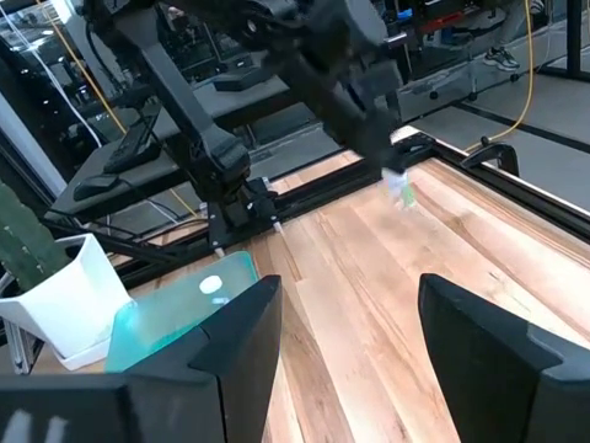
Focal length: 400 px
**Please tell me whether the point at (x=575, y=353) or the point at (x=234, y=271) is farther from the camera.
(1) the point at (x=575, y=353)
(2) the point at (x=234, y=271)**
2

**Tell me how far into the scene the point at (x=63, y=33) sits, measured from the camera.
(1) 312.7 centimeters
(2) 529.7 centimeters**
1

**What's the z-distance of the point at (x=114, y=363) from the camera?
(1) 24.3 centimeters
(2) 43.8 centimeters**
2

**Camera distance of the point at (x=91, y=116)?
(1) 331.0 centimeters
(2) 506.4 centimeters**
1

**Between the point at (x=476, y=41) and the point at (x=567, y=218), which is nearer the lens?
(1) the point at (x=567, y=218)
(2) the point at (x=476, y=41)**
1

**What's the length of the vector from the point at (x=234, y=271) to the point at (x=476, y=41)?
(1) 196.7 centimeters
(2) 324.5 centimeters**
2

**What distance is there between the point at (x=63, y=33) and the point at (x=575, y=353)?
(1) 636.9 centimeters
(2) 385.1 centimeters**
2

